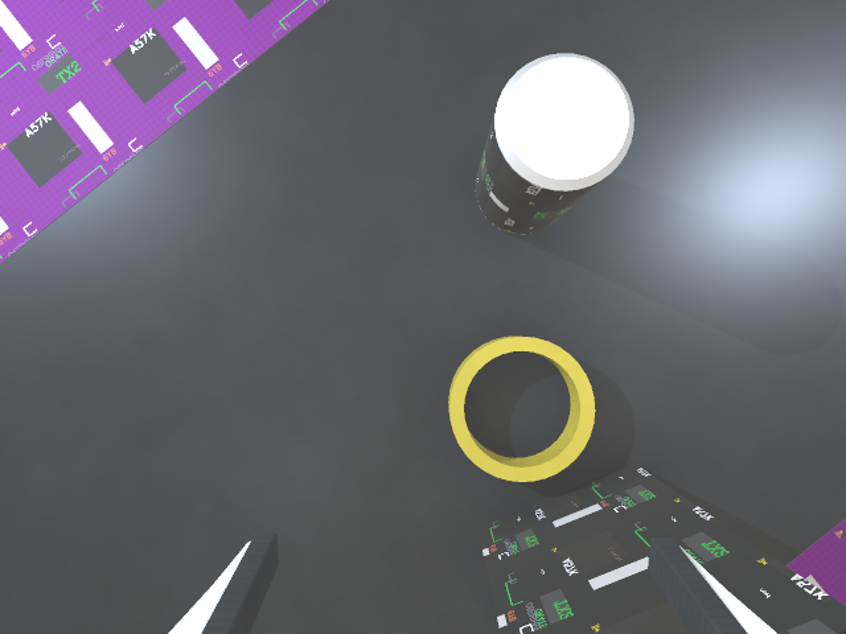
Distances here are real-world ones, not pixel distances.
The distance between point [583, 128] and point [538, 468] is 8.2 in.
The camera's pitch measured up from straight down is 2°.
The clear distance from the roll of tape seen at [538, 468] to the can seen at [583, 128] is 2.8 in.
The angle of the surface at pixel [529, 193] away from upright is 0°.
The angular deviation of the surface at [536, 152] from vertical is 90°.
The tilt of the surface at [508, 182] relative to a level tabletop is 90°.
